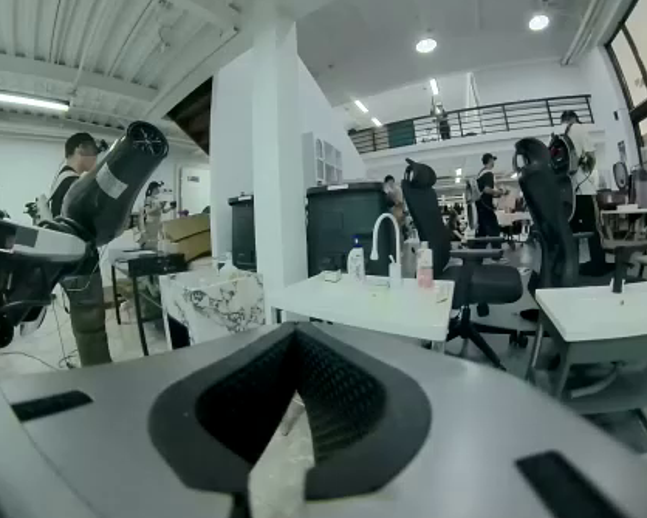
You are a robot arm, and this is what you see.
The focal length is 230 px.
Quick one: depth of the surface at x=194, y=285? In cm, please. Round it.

122 cm

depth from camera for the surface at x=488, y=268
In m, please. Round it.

1.26 m

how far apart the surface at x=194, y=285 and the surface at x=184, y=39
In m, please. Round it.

2.32 m

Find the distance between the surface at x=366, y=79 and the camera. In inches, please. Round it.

193 in

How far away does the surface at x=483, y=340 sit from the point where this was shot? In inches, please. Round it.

49 in

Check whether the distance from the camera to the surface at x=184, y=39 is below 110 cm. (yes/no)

no

